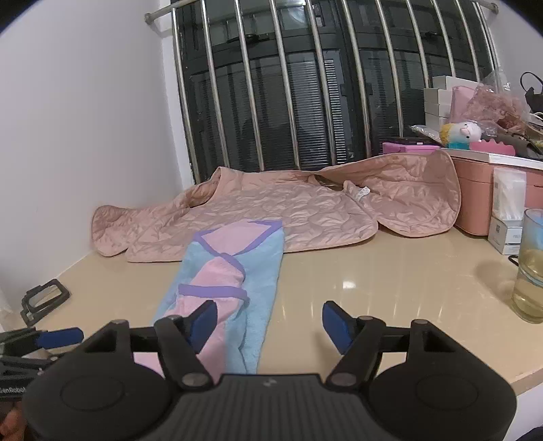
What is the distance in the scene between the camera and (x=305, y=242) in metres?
0.41

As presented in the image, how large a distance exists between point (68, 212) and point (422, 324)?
70.6cm

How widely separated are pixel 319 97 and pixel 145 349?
37.88 inches

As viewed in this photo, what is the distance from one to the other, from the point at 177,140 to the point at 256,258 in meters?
0.86

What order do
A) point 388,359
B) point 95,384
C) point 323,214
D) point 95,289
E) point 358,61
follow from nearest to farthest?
point 95,384 < point 388,359 < point 95,289 < point 323,214 < point 358,61

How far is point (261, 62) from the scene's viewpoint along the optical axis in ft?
2.52

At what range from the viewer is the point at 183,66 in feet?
2.55

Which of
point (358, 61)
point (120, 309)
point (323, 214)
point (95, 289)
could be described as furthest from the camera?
point (358, 61)

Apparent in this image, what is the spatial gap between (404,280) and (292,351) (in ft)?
0.55

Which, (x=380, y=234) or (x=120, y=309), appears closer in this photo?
(x=120, y=309)

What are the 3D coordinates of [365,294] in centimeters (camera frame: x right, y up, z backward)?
(10.4, -5.6, -26.8)

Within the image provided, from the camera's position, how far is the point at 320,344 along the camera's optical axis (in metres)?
0.21

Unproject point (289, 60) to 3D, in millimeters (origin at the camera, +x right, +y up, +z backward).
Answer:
(62, 688, -757)

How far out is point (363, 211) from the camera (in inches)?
18.19

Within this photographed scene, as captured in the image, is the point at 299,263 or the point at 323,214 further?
the point at 323,214

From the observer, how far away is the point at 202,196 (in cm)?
78.6

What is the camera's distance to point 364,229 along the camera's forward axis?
0.40 meters

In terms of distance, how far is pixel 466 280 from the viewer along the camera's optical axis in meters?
0.25

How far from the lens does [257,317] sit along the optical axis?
0.25 m

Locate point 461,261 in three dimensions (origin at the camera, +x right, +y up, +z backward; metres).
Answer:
(0.269, -0.023, -0.286)

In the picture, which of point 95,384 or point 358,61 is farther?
point 358,61

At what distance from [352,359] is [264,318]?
194 millimetres

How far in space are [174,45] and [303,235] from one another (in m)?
0.97
